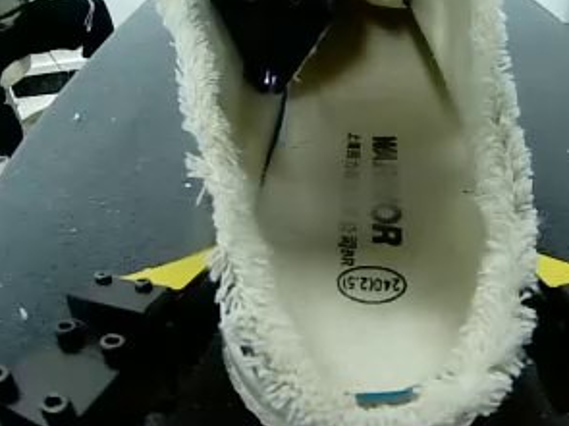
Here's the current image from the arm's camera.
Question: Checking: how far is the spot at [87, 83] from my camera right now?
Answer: 23.9 cm

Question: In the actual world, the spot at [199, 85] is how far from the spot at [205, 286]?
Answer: 5.0 cm

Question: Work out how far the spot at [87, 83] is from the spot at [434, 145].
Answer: 22.1 cm

